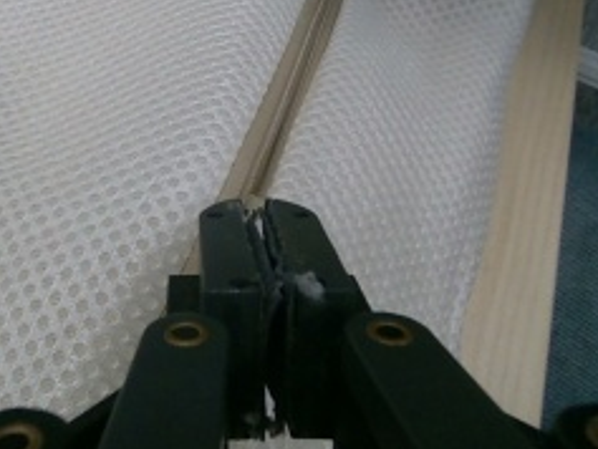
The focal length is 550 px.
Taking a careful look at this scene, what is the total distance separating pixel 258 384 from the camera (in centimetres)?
8.1

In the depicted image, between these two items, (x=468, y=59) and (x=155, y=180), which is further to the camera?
(x=468, y=59)

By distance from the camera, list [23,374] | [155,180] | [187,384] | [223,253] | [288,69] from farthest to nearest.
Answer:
[288,69]
[155,180]
[23,374]
[223,253]
[187,384]

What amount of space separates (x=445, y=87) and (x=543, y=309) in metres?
0.076

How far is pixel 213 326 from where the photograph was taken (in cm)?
7.2

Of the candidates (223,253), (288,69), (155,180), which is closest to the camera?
(223,253)

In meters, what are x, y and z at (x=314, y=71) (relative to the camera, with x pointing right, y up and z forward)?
(0.004, 0.049, 0.178)

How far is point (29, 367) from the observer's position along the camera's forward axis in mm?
118

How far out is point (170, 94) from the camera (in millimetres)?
161

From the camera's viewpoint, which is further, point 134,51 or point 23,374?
point 134,51

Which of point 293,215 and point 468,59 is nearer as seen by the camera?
point 293,215

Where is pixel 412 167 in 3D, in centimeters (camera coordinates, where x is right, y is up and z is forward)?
(3.4, 1.7, 17.5)

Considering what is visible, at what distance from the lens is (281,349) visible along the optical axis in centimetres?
8.4

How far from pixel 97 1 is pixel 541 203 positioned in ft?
0.518

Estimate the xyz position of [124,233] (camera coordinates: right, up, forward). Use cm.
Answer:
(-4.5, -0.2, 13.8)

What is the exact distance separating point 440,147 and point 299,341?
0.118 meters

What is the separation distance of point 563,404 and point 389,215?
0.423ft

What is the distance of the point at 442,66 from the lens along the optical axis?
19.4cm

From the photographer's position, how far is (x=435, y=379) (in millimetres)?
65

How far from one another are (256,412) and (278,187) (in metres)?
0.086

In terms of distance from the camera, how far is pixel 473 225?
17.7 centimetres

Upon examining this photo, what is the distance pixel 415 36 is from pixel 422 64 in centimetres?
1.2

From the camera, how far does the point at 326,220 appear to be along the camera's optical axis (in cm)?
15.6
